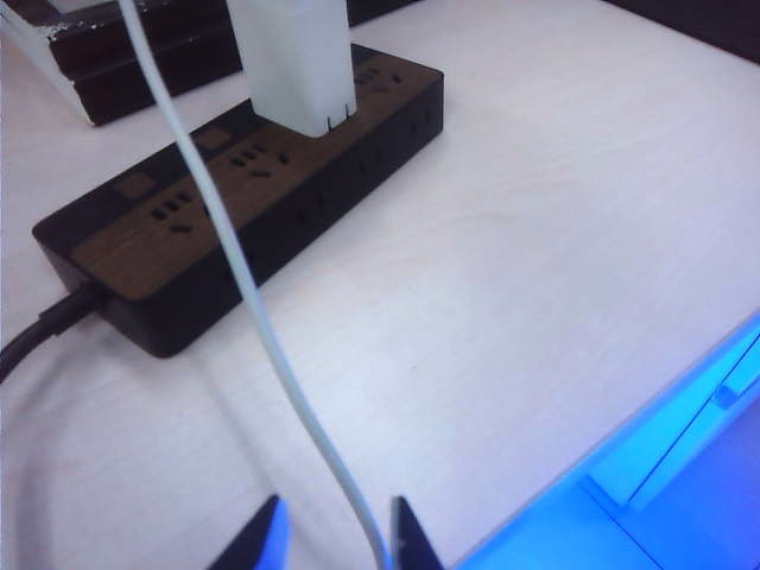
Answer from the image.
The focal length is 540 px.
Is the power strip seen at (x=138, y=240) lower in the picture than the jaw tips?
No.
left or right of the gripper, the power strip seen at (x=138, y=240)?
Left, judging by the image.
